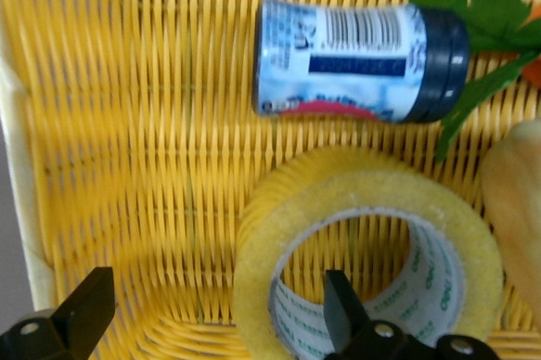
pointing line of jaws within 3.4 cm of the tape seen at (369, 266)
no
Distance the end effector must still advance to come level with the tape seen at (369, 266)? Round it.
3 cm
